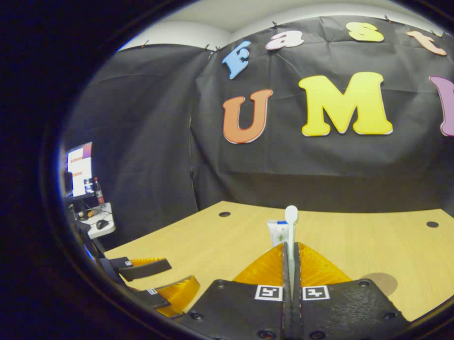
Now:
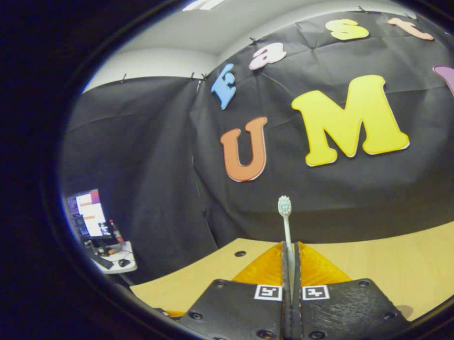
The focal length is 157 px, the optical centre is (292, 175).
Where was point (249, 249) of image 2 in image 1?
[233, 210]
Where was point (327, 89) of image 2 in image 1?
[333, 76]
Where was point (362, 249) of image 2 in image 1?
[342, 217]
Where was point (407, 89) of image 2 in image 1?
[400, 89]
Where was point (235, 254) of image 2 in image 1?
[219, 214]
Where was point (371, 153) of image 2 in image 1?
[359, 133]
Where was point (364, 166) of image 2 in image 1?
[351, 142]
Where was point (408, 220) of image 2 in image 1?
[384, 195]
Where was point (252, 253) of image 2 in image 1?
[238, 215]
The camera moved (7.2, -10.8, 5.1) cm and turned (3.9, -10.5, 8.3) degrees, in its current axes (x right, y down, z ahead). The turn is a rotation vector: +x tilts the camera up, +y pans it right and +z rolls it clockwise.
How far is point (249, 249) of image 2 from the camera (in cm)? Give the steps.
Match in image 1: (233, 210)
Lens distortion: too large to triangulate
Estimated depth ≈ 55.6 cm
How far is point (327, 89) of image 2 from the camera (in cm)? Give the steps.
Match in image 1: (333, 76)
Lens distortion: too large to triangulate
Estimated depth ≈ 45.6 cm
